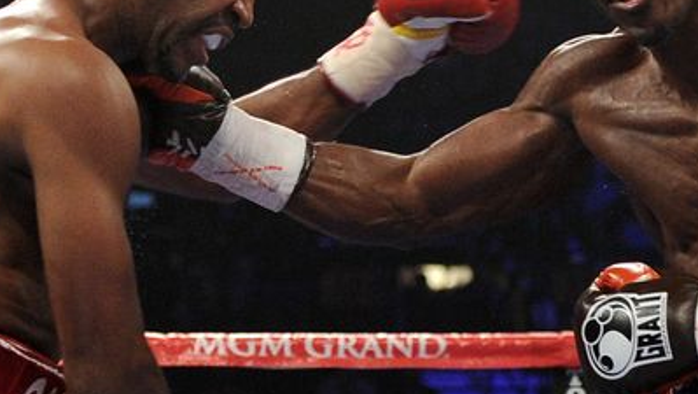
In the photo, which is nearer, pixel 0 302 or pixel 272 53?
pixel 0 302

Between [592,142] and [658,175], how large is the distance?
15 cm

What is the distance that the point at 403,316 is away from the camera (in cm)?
660

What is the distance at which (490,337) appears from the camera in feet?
10.3

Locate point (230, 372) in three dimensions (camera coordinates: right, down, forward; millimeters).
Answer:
(-492, 723, 6055)

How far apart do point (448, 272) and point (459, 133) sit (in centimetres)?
441

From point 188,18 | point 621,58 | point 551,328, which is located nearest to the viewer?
point 188,18

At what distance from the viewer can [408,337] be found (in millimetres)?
3099

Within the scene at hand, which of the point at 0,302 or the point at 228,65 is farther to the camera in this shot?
the point at 228,65

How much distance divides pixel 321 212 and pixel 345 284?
432cm

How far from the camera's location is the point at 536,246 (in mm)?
6736

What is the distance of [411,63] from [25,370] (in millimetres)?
1093

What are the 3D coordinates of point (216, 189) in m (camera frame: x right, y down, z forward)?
(-0.22, -0.01, 2.42)

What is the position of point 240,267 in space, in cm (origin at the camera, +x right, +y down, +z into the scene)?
(-49, 32, 666)

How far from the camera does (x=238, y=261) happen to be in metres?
6.67

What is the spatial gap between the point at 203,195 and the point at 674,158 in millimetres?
776

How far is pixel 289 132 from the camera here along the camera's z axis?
2398 millimetres

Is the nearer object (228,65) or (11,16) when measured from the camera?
(11,16)

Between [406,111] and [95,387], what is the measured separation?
5642 mm

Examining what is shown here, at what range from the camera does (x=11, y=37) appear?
1579 millimetres

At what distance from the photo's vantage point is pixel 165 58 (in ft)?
6.01

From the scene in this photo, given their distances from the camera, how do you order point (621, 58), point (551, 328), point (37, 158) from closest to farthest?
point (37, 158)
point (621, 58)
point (551, 328)

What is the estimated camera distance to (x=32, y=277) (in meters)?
1.61
